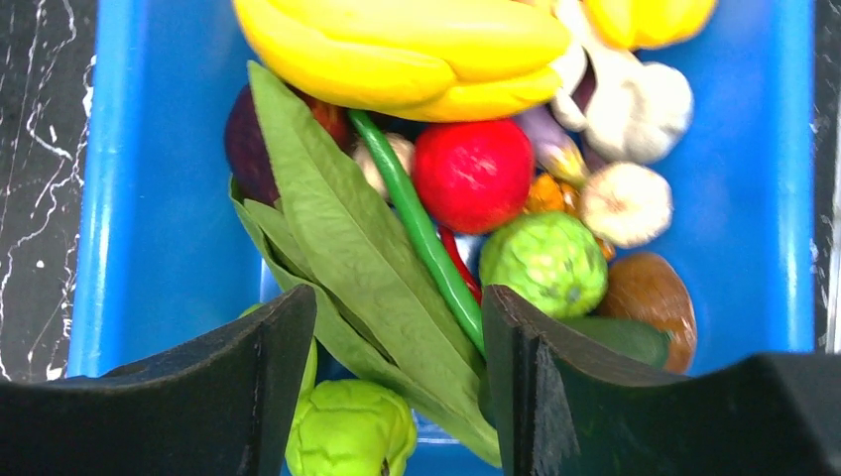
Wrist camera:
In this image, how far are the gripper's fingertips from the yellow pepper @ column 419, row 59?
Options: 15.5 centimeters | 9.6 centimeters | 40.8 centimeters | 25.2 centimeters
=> 9.6 centimeters
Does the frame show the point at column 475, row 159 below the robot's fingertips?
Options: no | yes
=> no
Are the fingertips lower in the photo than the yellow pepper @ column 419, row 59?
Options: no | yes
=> yes
